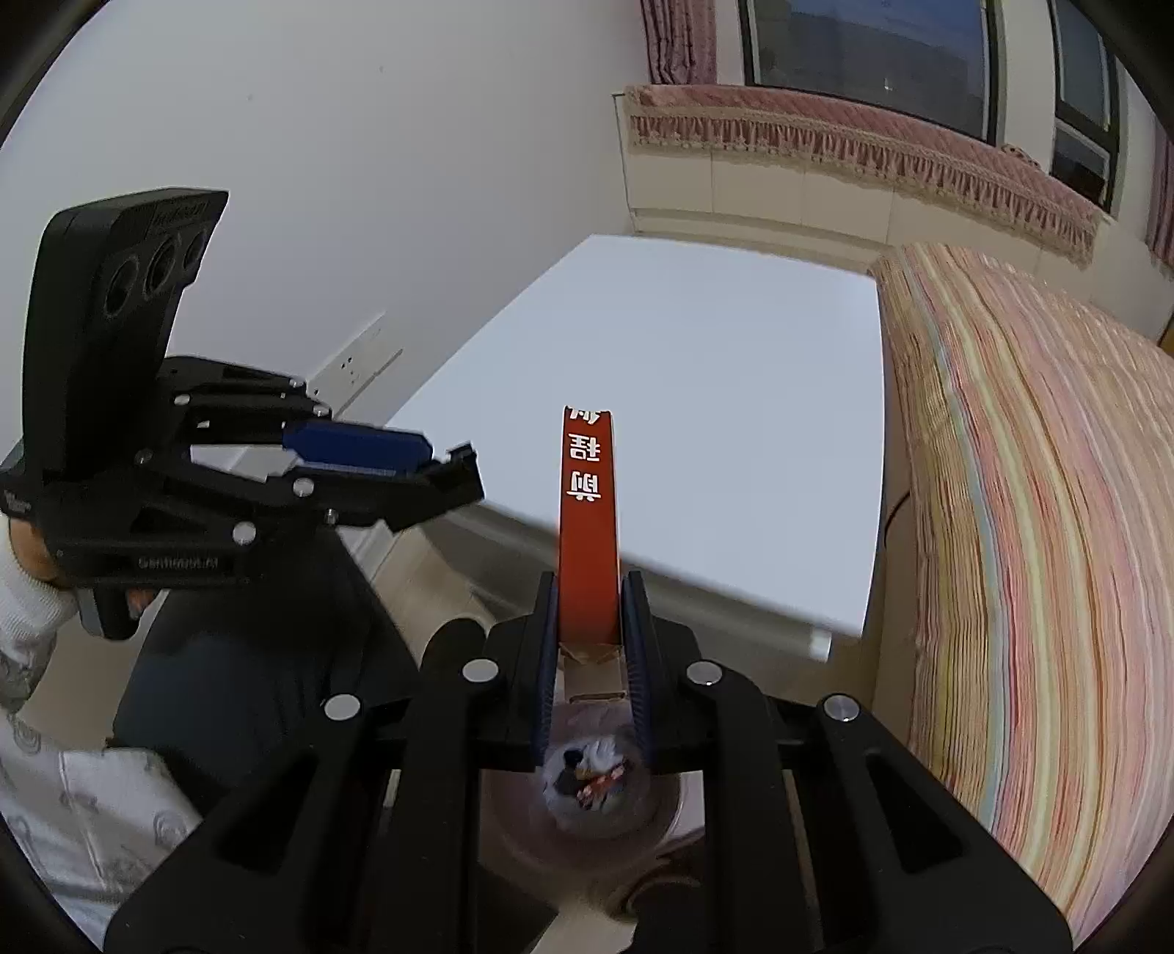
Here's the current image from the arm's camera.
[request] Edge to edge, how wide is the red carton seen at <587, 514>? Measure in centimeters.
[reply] Roughly 1.6 cm.
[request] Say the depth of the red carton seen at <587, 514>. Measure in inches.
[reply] About 5.0 in.
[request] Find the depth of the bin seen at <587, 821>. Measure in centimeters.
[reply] The depth is 47.5 cm.
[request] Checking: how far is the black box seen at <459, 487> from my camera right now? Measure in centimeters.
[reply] The camera is 15.4 cm from the black box seen at <459, 487>.
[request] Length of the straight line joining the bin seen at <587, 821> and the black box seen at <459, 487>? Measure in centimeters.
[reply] Straight line: 56.1 cm.
